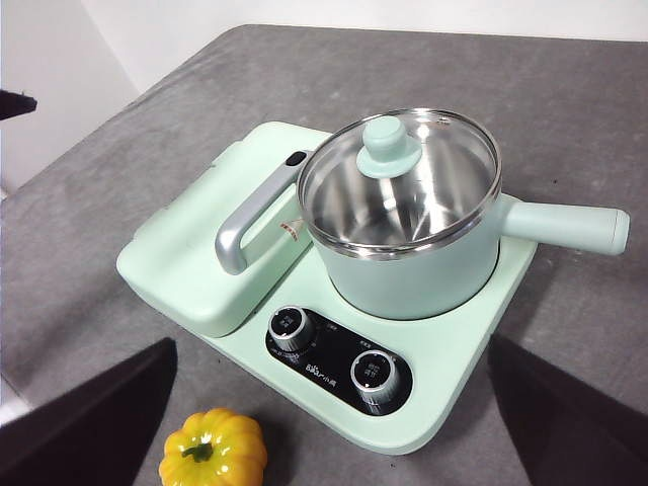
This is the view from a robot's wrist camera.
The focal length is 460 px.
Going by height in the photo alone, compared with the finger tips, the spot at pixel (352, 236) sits higher.
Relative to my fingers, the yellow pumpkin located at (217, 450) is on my left.
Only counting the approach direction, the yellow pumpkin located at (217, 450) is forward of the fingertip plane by 0.16 m.
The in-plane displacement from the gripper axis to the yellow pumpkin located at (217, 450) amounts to 0.09 m to the left and 0.20 m down.
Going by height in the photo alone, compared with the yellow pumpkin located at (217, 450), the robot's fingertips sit higher.
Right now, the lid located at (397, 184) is 0.24 m from the gripper tips.
